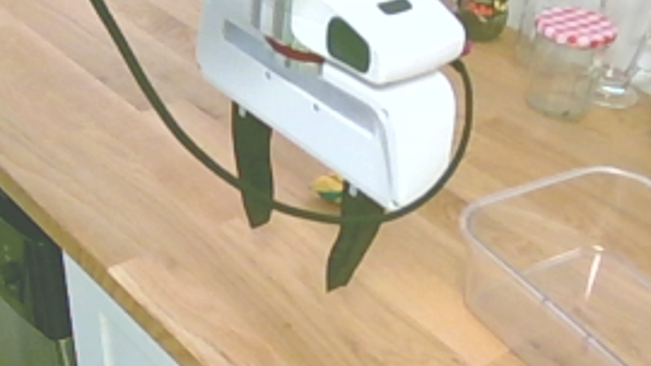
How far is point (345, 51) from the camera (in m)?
0.496
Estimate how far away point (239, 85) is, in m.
0.603
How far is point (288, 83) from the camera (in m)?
0.566
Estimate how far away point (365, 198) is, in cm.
56.5
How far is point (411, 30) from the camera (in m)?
0.496
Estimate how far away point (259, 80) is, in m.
0.586
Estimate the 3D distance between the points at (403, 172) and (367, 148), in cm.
3.1
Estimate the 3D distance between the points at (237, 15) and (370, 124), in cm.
12.1
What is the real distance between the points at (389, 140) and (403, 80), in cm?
3.4
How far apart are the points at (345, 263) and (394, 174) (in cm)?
10.5
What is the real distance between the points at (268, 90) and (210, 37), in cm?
6.1
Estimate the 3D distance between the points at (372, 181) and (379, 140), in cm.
2.8
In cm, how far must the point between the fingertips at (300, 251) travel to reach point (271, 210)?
4.2
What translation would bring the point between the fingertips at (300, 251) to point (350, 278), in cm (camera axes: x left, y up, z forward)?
-3.6, -1.8, -2.6
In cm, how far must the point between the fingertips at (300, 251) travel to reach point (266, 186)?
5.1
